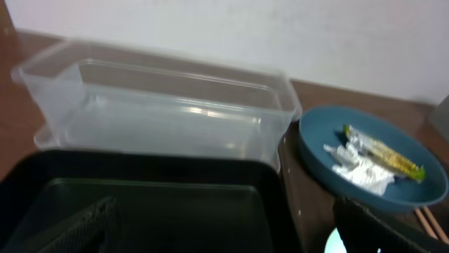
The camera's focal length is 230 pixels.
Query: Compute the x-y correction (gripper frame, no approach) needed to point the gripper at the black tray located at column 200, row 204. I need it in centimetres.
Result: 3 to the left; 12 down
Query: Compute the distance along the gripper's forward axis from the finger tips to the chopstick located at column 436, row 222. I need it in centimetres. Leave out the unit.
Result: 14
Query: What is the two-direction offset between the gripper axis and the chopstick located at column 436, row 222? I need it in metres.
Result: 0.28 to the right; 0.17 down
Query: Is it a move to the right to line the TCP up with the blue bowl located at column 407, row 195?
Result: yes
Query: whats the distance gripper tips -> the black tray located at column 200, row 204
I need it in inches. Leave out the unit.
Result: 7
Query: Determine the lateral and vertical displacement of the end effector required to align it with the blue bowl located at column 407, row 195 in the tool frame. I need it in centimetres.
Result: 24 to the right; 14 down
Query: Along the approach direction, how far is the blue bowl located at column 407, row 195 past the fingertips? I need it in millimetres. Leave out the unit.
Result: 156
